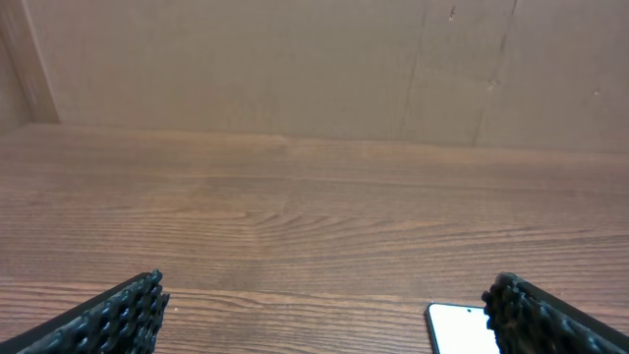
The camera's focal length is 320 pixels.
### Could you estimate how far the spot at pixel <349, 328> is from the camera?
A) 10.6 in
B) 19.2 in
A)

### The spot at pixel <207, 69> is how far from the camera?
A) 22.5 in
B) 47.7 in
A)

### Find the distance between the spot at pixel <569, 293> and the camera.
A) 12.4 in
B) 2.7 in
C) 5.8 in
A)

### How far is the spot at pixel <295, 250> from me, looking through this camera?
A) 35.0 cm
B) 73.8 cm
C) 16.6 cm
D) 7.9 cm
A)

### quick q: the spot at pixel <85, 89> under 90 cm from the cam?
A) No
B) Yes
B)

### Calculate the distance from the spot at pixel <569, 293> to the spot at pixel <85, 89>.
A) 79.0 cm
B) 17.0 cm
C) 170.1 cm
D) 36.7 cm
A)

